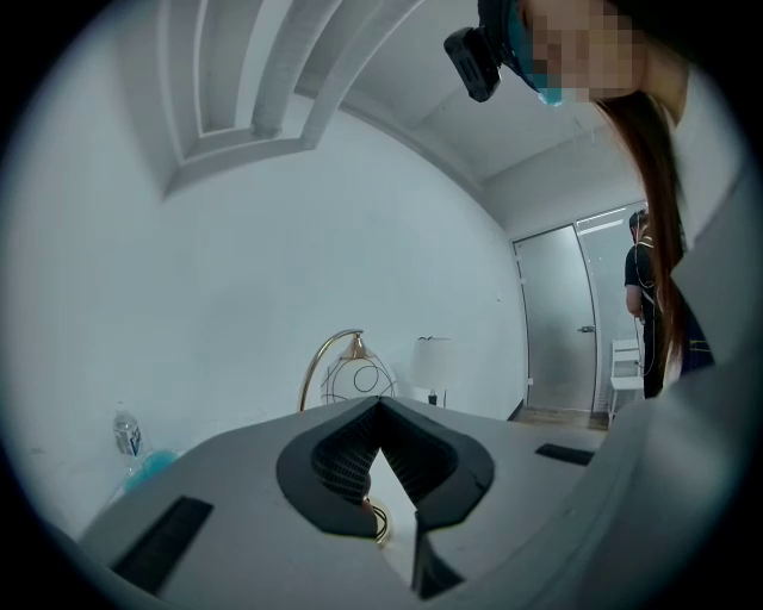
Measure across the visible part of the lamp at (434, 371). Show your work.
True size ≈ 16.0 cm
Edge pixels: (411, 371), (456, 371)
Apparent size = 456 − 411 = 45 px
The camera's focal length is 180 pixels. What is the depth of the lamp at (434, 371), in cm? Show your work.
Distance = focal length × true size ÷ apparent size = 180 × 16.0 ÷ 45 = 64.0 cm
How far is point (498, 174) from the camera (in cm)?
215.1
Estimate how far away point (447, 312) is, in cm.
103.3
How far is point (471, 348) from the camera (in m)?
1.153
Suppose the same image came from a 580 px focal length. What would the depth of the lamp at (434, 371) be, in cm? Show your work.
Distance = focal length × true size ÷ apparent size = 580 × 16.0 ÷ 45 = 206.2 cm
